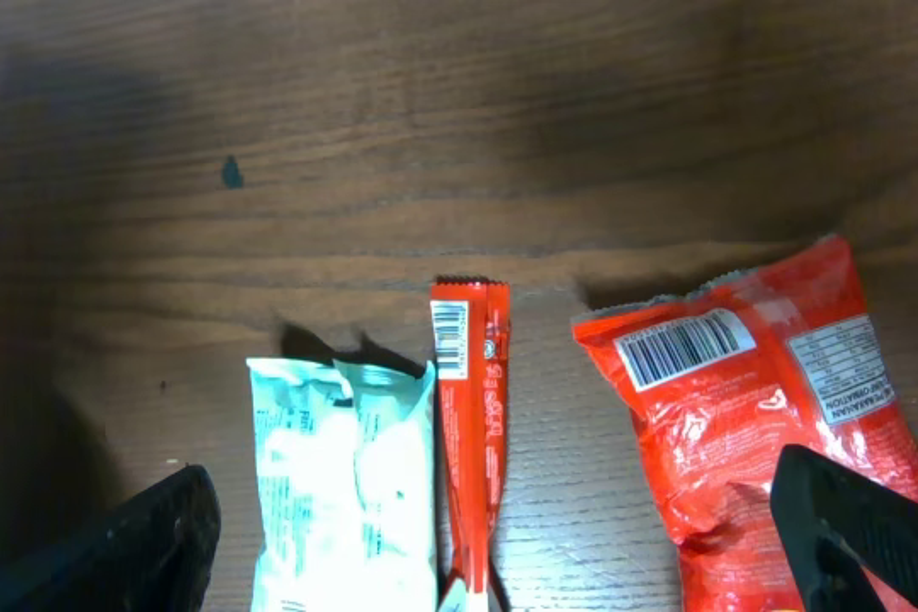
- TCP lateral offset to the pale green packet at (340, 413): Left 5.7 cm
- gripper lateral delta to the small orange packet at (470, 303): Left 0.6 cm
- the red bar wrapper at (742, 364) fingertip range: 13.1 cm
- fingertips to the pale green packet at (340, 413) along approach axis: 10.9 cm
- the small orange packet at (470, 303) forward distance from tips along the gripper's axis: 13.7 cm
